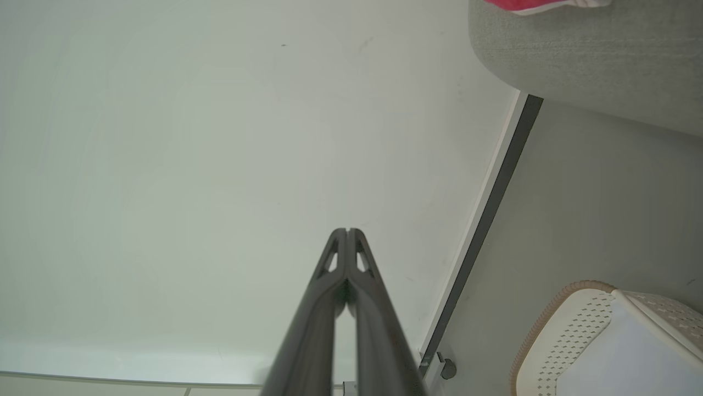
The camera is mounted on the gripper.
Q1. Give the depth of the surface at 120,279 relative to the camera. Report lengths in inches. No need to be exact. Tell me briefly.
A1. Estimated at 32 inches.

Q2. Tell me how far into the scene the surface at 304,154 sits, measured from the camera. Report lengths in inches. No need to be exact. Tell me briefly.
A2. About 25 inches from the camera.

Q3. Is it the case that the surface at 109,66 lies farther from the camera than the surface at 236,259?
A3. Nope

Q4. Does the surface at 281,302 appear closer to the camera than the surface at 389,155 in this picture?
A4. Nope

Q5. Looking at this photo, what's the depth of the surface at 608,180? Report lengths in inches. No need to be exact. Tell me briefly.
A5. It's about 18 inches away.

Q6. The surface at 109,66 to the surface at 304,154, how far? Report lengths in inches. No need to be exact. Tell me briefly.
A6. Approximately 17 inches.

